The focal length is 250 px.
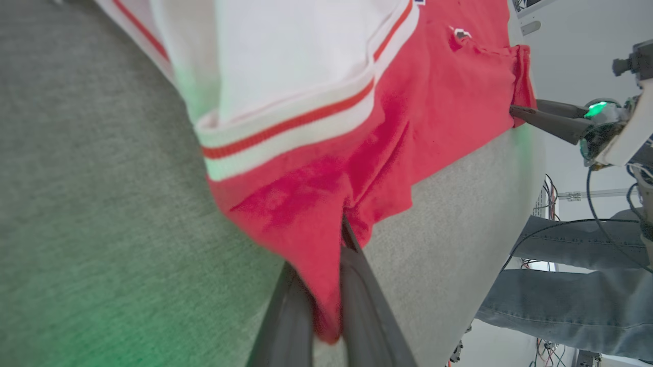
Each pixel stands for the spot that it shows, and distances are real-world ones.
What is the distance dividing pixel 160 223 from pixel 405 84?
0.155 meters

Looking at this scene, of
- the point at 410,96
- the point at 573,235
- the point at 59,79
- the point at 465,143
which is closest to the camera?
the point at 59,79

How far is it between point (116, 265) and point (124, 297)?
11 millimetres

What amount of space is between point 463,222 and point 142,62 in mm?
266

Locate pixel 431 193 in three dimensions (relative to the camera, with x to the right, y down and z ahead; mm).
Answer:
(88, 15, 209)

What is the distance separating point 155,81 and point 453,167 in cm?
23.7

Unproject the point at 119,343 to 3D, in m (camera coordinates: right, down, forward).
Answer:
(-0.070, 0.058, 0.082)

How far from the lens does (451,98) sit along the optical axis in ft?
0.733

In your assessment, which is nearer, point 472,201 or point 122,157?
point 122,157

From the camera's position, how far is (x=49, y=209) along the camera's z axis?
7.6 centimetres

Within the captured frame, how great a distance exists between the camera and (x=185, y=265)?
9.4 centimetres

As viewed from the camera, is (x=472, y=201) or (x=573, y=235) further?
(x=573, y=235)

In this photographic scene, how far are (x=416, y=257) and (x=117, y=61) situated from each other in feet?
0.676

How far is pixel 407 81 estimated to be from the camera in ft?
0.543

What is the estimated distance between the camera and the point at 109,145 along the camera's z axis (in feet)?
0.283

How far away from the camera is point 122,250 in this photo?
0.085m

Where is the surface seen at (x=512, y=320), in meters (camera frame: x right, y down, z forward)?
(0.459, 0.357, 0.595)

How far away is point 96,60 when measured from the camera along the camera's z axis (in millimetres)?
87

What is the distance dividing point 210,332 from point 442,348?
20.3 cm

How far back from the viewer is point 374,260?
0.159 meters

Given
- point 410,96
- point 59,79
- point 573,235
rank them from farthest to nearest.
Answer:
point 573,235
point 410,96
point 59,79

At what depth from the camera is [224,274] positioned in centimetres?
10.1
